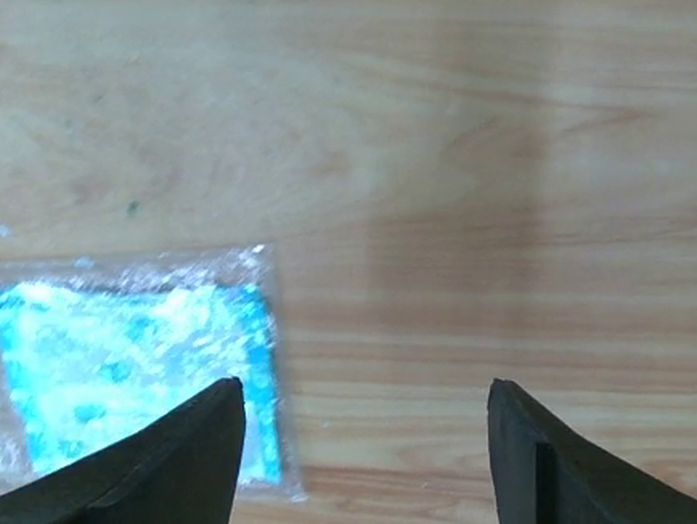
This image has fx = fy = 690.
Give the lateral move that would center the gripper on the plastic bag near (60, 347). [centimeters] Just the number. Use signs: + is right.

-10.1

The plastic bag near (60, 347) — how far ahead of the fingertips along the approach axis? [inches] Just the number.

2.0

